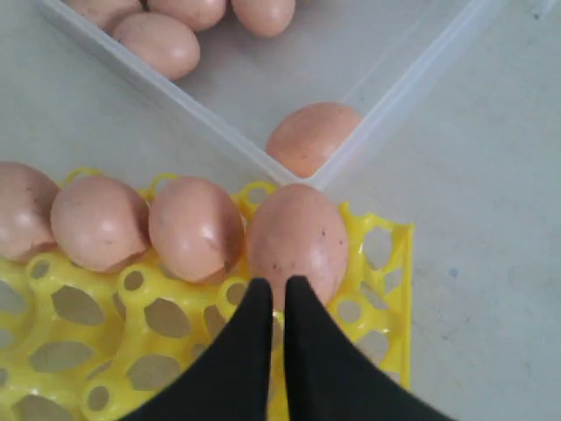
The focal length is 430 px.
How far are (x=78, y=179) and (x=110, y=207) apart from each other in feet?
0.085

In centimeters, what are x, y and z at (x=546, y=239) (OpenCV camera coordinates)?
(14.1, 2.5, 23.1)

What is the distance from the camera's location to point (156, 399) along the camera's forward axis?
2.58 inches

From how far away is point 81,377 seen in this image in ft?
0.620

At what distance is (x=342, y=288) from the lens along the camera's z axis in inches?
7.46

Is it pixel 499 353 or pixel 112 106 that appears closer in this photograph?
pixel 499 353

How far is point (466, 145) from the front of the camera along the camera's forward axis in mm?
260

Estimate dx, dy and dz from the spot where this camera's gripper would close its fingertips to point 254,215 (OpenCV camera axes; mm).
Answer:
(-10, -22, 71)

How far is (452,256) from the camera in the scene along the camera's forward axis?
23.3 cm

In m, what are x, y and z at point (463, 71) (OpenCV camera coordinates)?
(0.119, -0.078, 0.282)

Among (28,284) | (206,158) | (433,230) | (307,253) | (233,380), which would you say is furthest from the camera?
(206,158)

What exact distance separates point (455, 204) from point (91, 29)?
0.765ft

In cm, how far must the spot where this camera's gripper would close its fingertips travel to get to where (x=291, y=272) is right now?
4.9

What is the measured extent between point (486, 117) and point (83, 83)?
10.82 inches

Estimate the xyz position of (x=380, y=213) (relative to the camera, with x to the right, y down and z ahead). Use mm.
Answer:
(58, 12, 248)

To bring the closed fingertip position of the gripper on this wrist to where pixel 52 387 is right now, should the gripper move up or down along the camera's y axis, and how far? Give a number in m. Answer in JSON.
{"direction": "down", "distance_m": 0.049}

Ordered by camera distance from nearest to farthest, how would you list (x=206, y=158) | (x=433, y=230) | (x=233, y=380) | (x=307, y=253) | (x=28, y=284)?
(x=233, y=380), (x=307, y=253), (x=28, y=284), (x=433, y=230), (x=206, y=158)

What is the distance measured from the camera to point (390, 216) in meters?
0.247

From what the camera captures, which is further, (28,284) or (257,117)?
(257,117)

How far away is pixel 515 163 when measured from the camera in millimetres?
251

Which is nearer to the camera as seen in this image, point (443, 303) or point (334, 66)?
point (443, 303)

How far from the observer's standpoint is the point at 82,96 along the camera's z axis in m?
0.312

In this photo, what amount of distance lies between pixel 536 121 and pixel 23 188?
0.927ft

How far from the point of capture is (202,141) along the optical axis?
0.918ft

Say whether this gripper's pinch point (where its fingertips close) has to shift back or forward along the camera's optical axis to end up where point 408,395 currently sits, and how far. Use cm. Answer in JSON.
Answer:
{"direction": "back", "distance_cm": 5.4}

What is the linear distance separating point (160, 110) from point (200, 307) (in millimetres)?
155

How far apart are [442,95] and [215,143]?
0.481ft
